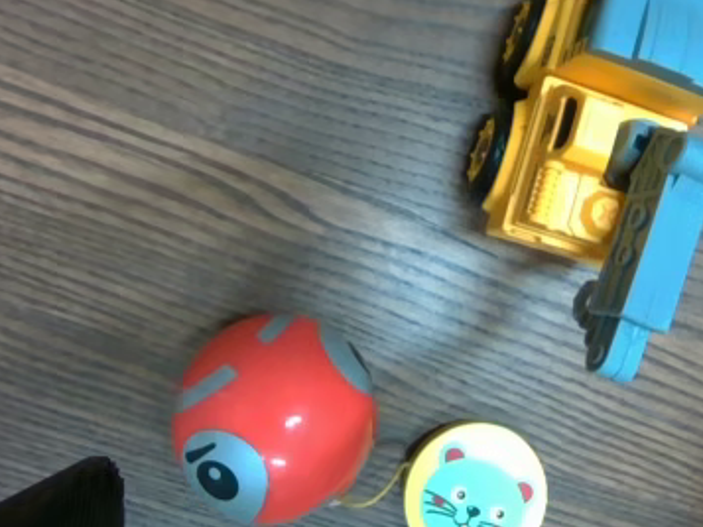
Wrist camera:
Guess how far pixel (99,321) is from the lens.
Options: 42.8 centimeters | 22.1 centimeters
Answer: 22.1 centimeters
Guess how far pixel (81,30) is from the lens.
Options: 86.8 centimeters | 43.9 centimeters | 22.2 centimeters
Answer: 22.2 centimeters
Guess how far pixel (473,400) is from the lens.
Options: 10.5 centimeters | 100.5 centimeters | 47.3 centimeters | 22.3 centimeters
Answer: 22.3 centimeters
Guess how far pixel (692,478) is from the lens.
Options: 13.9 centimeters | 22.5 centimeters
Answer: 22.5 centimeters
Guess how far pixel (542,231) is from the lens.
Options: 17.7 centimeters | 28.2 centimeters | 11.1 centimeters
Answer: 17.7 centimeters
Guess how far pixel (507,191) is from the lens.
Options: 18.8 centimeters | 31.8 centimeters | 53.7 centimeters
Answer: 18.8 centimeters
